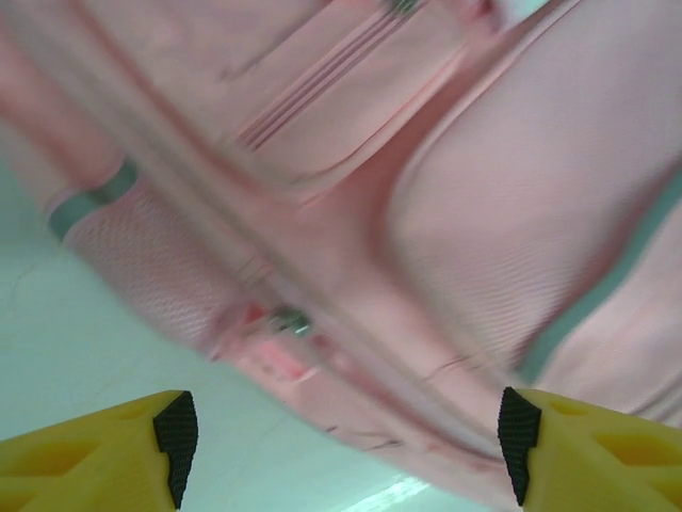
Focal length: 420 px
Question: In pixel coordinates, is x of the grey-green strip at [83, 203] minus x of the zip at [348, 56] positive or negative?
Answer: negative

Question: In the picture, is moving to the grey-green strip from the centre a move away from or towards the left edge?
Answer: towards

